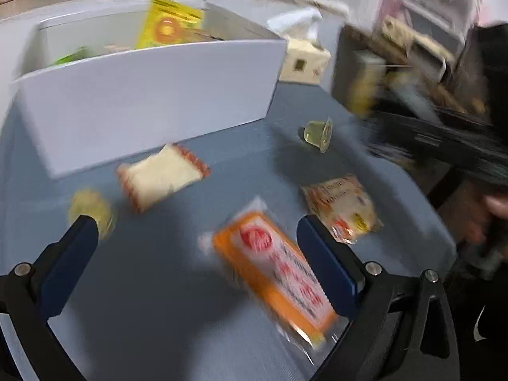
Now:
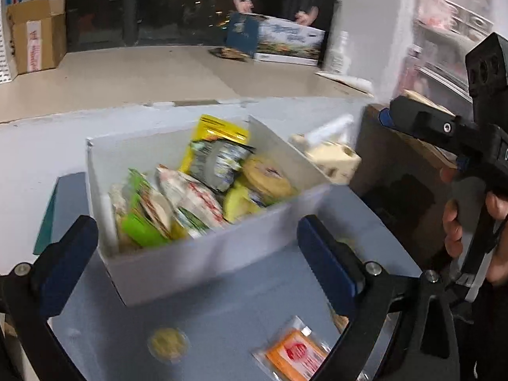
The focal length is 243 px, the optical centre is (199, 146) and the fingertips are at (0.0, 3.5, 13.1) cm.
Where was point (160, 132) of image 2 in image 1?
[111, 13]
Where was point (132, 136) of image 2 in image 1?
[82, 15]
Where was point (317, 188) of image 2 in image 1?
[267, 39]
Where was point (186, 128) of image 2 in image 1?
[137, 10]
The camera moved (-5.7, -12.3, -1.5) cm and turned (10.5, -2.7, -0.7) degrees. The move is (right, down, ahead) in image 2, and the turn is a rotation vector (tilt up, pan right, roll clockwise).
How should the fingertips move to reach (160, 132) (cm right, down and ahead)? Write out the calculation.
Match in image 1: (111, 13)
Lens distortion: too large to triangulate
Depth by eye ~ 36.7 cm
Right of the camera = (x - centre x) * depth / focal length = (160 - 199) * 36.7 / 243 = -5.9 cm
Down from the camera = (y - centre y) * depth / focal length = (132 - 146) * 36.7 / 243 = -2.1 cm
From the fingertips = (right, down, depth) - fingertips = (-5.9, -2.1, 36.7) - (0.0, 3.5, 13.1) = (-5.9, -5.6, 23.6) cm
Is that point where the fingertips would close? no
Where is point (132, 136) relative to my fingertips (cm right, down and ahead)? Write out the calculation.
Match in image 1: (82, 15)
Lens distortion: too large to triangulate
Depth by eye ~ 34.9 cm
Right of the camera ~ -9.9 cm
Down from the camera ~ -1.4 cm
From the fingertips = (right, down, depth) - fingertips = (-9.9, -1.4, 34.9) - (0.0, 3.5, 13.1) = (-9.9, -4.9, 21.8) cm
Is that point where the fingertips would close? no
